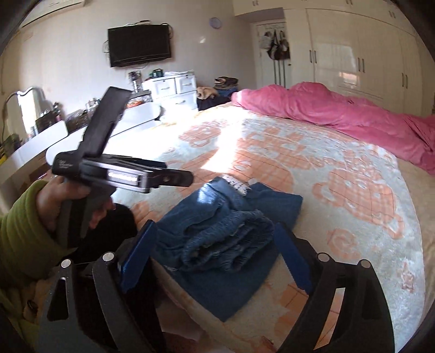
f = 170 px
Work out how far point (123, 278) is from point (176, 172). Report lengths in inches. Estimated: 5.1 inches.
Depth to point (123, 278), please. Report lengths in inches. Somewhere near 2.4 inches.
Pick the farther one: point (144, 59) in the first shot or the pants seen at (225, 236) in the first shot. It would be point (144, 59) in the first shot.
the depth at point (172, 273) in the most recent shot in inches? 8.2 inches from the camera.
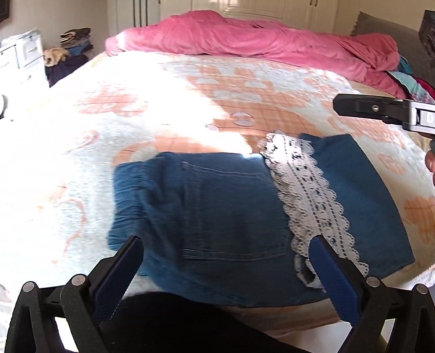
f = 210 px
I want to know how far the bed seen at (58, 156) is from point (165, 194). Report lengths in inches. My estimate is 9.5 inches.
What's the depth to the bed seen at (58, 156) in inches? I'd say 10.4 inches.
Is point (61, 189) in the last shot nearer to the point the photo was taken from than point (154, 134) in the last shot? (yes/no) yes
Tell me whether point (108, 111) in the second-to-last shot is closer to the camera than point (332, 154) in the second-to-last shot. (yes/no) yes
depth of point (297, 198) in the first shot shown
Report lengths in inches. Approximately 10.7 inches.
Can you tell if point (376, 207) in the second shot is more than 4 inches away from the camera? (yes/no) yes
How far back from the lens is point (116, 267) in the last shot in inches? About 3.0 inches.
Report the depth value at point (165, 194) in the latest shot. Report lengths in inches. Maybe 6.9 inches.
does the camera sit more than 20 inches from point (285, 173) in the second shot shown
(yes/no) no
